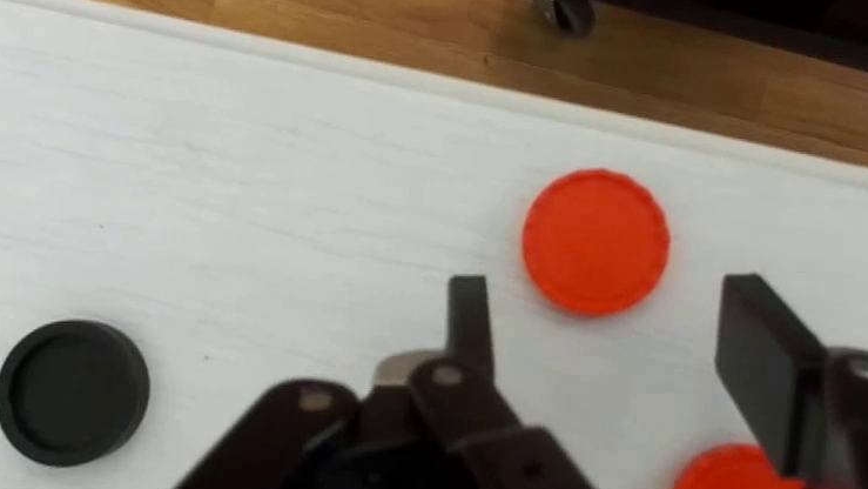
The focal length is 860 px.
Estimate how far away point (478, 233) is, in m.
0.190
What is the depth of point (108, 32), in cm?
20.2
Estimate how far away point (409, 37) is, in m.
0.856
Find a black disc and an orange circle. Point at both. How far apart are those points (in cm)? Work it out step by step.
Black disc: pixel (74, 393), depth: about 18.6 cm
Orange circle: pixel (596, 242), depth: about 18.6 cm
Offset in the image plane: about 11.7 cm
Depth offset = 18.6 - 18.6 = 0.0 cm
Distance = sqrt(offset in the image plane^2 + depth offset^2) = sqrt(11.7^2 + 0.0^2) = 11.7 cm
